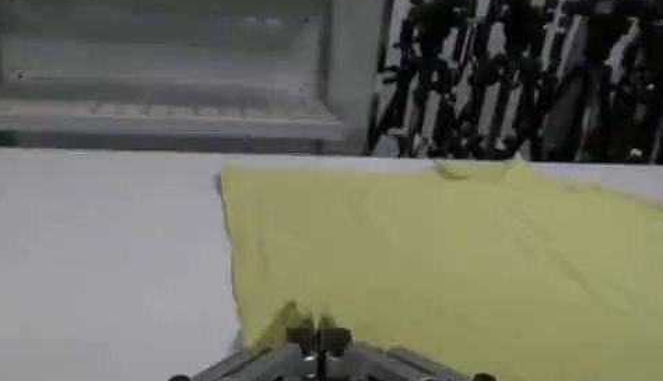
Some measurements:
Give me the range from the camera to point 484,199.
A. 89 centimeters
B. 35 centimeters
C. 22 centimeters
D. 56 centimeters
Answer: D
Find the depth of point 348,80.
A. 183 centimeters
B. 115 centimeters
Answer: B
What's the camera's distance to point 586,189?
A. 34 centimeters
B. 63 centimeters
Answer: B
